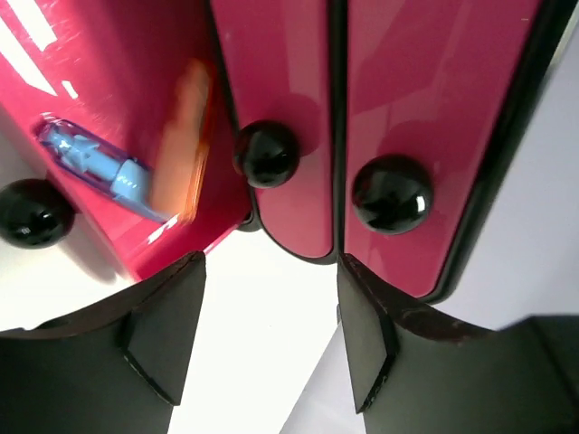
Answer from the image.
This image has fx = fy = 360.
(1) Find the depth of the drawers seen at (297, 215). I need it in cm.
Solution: 20.0
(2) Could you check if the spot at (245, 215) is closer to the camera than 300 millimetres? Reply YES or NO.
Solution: YES
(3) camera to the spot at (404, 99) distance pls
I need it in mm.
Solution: 115
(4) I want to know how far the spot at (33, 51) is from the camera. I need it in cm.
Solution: 15.0
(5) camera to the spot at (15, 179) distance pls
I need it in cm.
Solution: 16.2
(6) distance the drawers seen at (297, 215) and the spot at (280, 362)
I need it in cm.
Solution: 45.6
